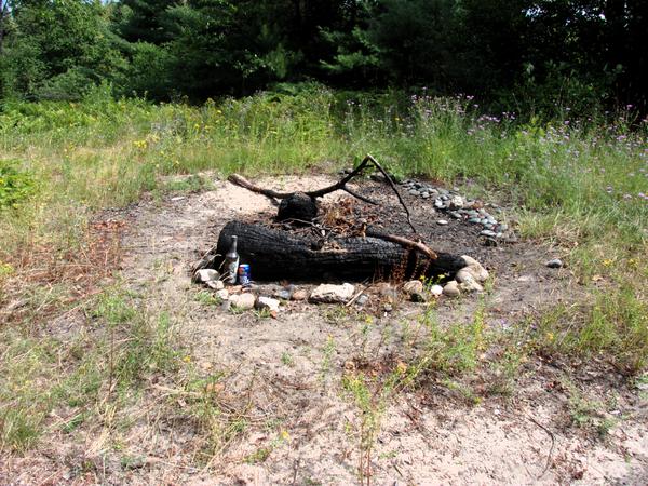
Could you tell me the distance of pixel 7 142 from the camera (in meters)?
7.51

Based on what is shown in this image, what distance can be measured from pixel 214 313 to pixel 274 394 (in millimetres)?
876

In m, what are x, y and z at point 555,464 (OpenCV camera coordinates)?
(1.01, 0.96, 2.48)

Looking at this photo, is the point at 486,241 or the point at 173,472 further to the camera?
the point at 486,241

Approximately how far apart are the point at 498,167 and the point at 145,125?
16.7ft

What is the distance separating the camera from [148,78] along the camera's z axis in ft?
47.7

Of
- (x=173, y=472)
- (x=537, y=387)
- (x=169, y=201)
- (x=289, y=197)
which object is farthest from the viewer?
(x=169, y=201)

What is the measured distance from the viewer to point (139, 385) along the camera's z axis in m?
2.75

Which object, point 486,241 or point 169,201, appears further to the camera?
point 169,201

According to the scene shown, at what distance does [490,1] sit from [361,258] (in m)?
6.41

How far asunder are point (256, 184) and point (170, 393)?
11.6ft

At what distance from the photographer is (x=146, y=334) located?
3021 millimetres

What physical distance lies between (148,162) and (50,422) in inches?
164

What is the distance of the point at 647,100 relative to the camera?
27.9 feet

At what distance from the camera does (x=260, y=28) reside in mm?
11789

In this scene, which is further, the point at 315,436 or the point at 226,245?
the point at 226,245

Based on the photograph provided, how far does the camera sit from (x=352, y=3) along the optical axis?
1197 centimetres

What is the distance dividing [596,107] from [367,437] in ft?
20.6

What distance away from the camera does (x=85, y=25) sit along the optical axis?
67.7ft

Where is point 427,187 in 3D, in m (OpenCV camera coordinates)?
(1.05, -0.57, 5.81)

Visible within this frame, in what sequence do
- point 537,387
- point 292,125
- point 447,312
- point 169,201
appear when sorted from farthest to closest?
point 292,125
point 169,201
point 447,312
point 537,387

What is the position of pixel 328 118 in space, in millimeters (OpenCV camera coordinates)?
(71, -1812, 8297)

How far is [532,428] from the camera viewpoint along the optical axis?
266 centimetres
